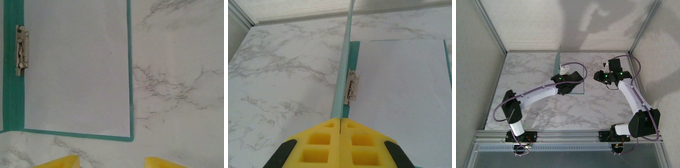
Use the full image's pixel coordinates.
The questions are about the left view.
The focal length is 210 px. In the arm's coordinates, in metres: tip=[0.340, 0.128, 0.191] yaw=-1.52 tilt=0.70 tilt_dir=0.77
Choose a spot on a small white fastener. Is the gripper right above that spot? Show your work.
Small white fastener: at (21, 50)
Spot straight below the gripper: (183, 126)
Offset right in the picture ≈ -0.284 m
Offset up in the picture ≈ 0.122 m
Picture right, in the arm's axes = (cos(yaw), sin(yaw)) = (cos(-1.52), sin(-1.52)) = (0.051, -0.999)
Picture up, in the arm's axes = (-sin(yaw), cos(yaw)) = (0.999, 0.051)
Move = offset right × picture right + offset up × picture up = -0.284 × (0.051, -0.999) + 0.122 × (0.999, 0.051) = (0.107, 0.290) m
New position = tip + move = (0.340, 0.128) + (0.107, 0.290) = (0.447, 0.418) m
Distance to move = √(0.107² + 0.290²) = 0.309 m
Lined up (within 0.02 m)? 0.309 ≥ 0.02, so no
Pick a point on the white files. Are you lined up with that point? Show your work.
White files: at (77, 47)
Spot straight below the gripper: (183, 126)
Offset right in the picture ≈ -0.159 m
Offset up in the picture ≈ 0.113 m
Picture right, in the arm's axes = (cos(yaw), sin(yaw)) = (cos(-1.52), sin(-1.52)) = (0.051, -0.999)
Picture up, in the arm's axes = (-sin(yaw), cos(yaw)) = (0.999, 0.051)
Move = offset right × picture right + offset up × picture up = -0.159 × (0.051, -0.999) + 0.113 × (0.999, 0.051) = (0.105, 0.165) m
New position = tip + move = (0.340, 0.128) + (0.105, 0.165) = (0.445, 0.293) m
Distance to move = √(0.105² + 0.165²) = 0.196 m
Lined up (within 0.02 m)? 0.196 ≥ 0.02, so no
